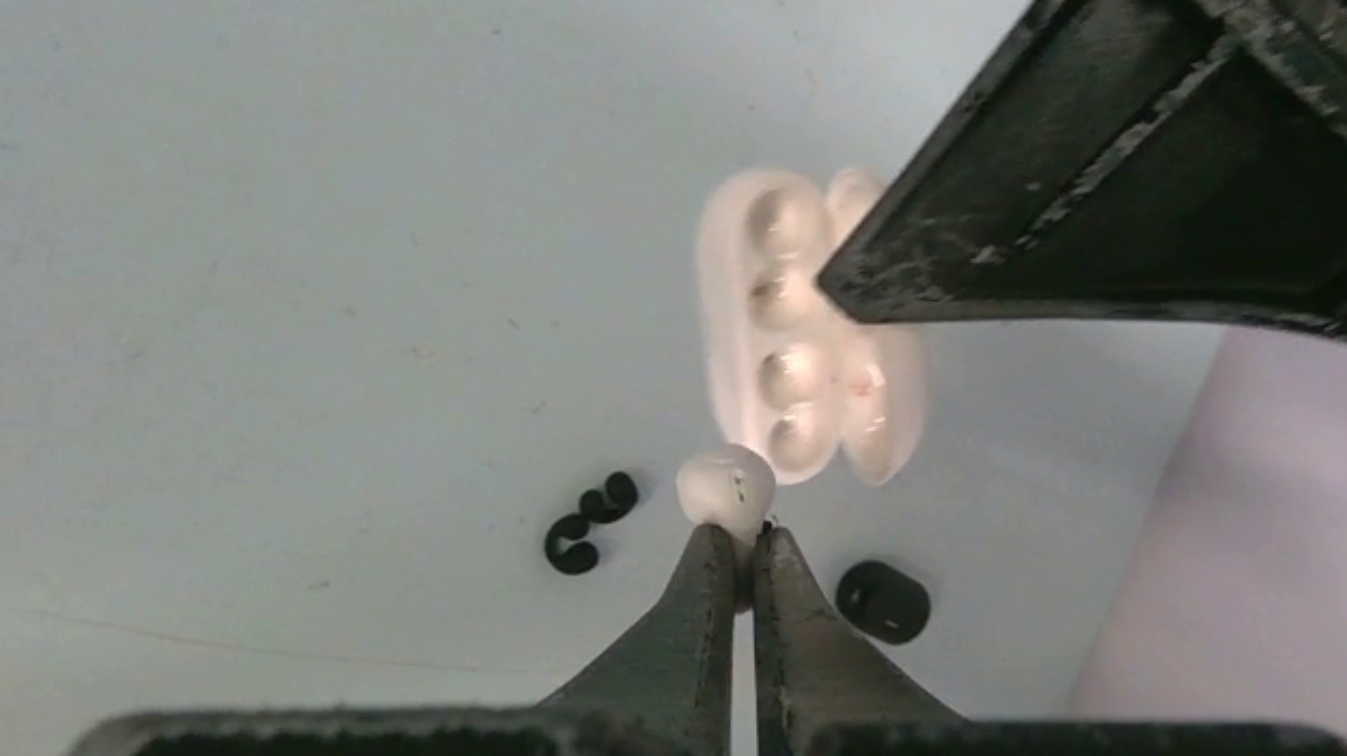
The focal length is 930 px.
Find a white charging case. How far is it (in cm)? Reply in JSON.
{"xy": [813, 375], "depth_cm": 18.9}
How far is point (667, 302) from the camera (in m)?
0.413
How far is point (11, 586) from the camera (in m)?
0.308
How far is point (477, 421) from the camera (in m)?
0.380
